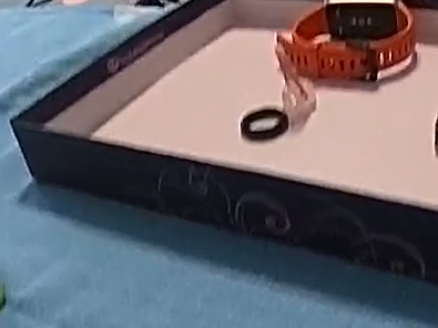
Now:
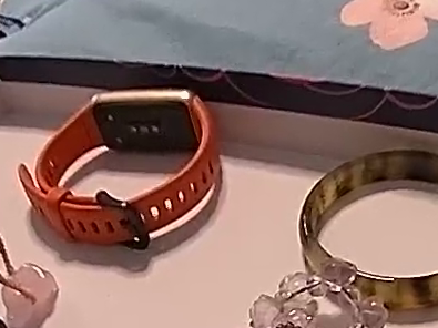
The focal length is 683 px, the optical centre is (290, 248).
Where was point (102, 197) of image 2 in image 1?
[350, 45]
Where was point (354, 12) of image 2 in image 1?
out of view
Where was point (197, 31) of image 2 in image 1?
hidden
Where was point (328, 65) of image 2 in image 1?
out of view
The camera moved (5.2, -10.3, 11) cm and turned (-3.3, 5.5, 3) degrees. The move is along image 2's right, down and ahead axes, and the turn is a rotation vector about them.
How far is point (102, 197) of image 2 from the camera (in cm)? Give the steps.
Same point in image 1: (350, 45)
Lens distortion: too large to triangulate
Depth by eye ≈ 21.0 cm
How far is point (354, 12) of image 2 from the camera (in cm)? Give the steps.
Same point in image 1: out of view, so can't triangulate
Depth by eye ≈ 43.7 cm
